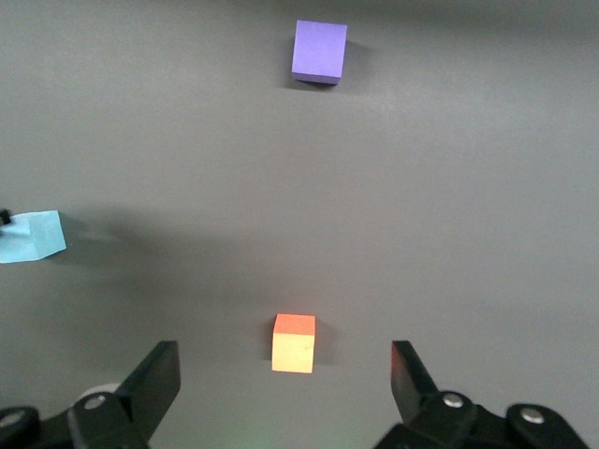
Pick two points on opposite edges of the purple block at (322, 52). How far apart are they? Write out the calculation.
True size ≈ 6.3 cm
Edges: (293, 49), (344, 55)
Size in the image = sqrt((344 - 293)^2 + (55 - 49)^2) = 51 px
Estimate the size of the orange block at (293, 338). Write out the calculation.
True size ≈ 8.2 cm
Edges: (292, 371), (295, 315)
Size in the image = sqrt((295 - 292)^2 + (371 - 315)^2) = 56 px
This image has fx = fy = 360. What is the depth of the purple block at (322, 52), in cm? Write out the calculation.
Distance = focal length * true size / size in the image = 360 * 6.3 / 51 = 44.5 cm
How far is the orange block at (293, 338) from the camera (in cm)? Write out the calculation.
Distance = focal length * true size / size in the image = 360 * 8.2 / 56 = 52.7 cm
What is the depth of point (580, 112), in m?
0.50
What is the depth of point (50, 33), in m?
0.50
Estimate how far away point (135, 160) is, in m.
0.53
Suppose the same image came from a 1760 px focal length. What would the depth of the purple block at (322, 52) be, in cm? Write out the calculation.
Distance = focal length * true size / size in the image = 1760 * 6.3 / 51 = 217.4 cm
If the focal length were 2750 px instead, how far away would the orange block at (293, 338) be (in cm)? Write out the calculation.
Distance = focal length * true size / size in the image = 2750 * 8.2 / 56 = 402.7 cm
